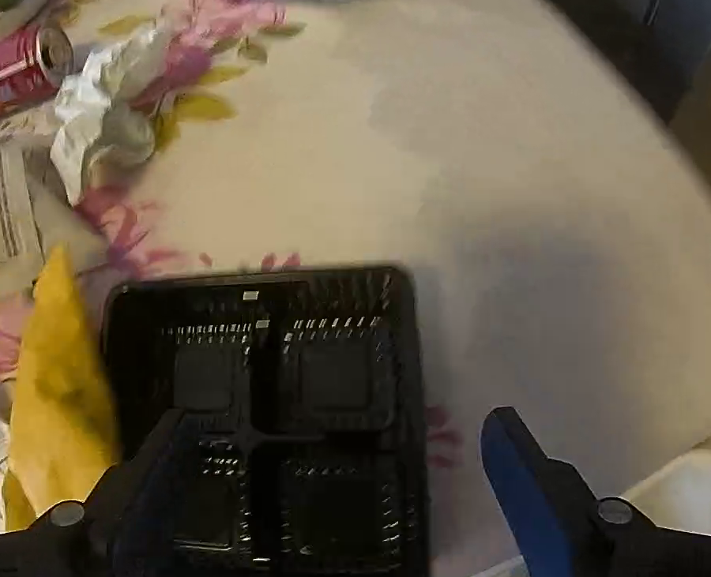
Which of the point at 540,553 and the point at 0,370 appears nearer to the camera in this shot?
the point at 540,553

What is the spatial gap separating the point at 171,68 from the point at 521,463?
11.05 inches

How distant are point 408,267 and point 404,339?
47 mm

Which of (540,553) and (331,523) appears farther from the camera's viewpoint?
(331,523)

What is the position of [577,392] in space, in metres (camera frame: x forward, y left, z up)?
(0.171, -0.086, -0.040)

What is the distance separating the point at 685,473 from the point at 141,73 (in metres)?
0.351

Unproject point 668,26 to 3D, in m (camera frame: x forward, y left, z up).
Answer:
(0.279, -0.244, 0.203)

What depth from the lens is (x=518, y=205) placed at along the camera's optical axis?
204 millimetres

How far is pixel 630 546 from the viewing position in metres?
0.063

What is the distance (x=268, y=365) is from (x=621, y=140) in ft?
0.661

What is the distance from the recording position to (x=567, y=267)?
0.627 ft

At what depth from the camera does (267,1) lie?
0.904 feet

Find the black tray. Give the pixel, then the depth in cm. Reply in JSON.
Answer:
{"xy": [276, 430], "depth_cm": 14.9}

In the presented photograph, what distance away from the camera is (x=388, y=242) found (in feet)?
0.662

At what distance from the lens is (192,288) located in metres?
0.165

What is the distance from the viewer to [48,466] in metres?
0.134

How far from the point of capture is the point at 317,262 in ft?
0.660
